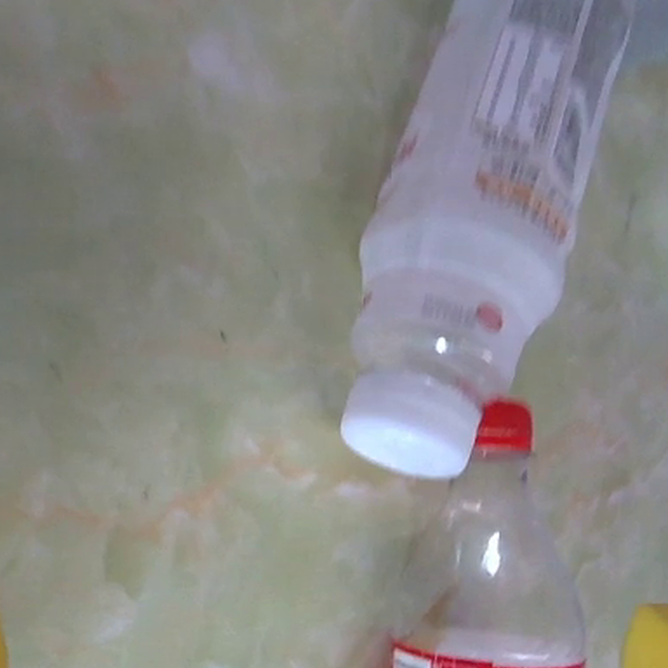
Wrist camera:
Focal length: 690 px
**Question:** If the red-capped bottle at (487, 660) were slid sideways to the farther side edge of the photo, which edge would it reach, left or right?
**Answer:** Left.

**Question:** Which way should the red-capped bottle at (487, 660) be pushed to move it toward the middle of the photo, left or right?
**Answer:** Left.

